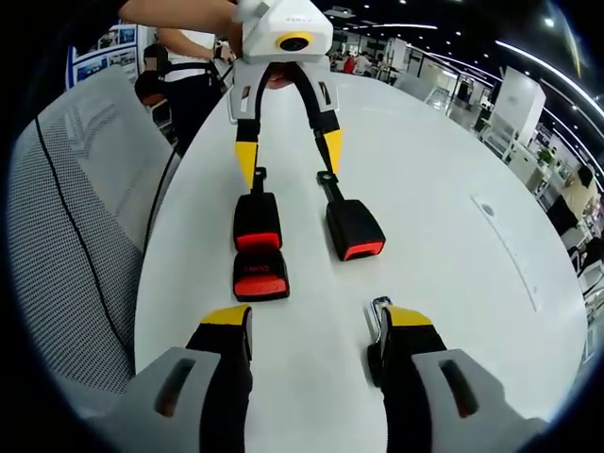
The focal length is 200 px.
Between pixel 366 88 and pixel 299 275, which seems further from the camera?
pixel 366 88

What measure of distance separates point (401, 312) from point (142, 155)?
1.318 ft

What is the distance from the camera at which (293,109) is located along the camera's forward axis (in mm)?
530

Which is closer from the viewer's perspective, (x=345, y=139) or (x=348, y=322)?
(x=348, y=322)

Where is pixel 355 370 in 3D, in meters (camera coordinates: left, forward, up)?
(-0.043, 0.145, -0.130)

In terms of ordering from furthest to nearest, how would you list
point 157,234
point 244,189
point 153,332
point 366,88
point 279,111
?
point 366,88 > point 279,111 > point 244,189 > point 157,234 > point 153,332

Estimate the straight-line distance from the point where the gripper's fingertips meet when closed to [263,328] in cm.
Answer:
6.8

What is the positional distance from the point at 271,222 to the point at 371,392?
200mm

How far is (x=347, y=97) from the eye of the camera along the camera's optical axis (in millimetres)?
647

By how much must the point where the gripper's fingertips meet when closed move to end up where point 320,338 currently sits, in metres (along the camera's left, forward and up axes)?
(-0.007, 0.039, -0.040)

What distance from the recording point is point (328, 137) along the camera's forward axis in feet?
0.626

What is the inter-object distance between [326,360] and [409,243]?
0.586 feet

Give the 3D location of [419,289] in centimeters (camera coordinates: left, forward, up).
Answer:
(-13.0, 20.2, -7.3)

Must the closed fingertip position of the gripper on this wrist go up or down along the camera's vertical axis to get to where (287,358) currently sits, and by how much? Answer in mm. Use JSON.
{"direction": "down", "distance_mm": 54}

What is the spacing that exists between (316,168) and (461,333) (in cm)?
32.9

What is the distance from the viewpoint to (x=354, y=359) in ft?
0.501

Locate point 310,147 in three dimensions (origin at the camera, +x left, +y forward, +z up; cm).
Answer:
(-0.3, 37.6, 15.7)

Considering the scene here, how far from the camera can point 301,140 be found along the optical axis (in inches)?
15.62

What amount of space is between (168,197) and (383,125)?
0.560 meters

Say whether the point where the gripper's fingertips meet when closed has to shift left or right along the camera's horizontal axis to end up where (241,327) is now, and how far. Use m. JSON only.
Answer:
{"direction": "left", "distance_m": 0.035}

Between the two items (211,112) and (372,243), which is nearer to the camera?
(372,243)

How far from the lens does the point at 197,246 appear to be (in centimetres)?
21.5

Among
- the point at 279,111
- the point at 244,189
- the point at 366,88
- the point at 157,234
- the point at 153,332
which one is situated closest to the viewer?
the point at 153,332

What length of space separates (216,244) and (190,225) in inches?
2.19

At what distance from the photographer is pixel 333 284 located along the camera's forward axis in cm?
20.1

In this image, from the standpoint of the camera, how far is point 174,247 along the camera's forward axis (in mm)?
209

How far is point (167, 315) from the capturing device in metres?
0.156
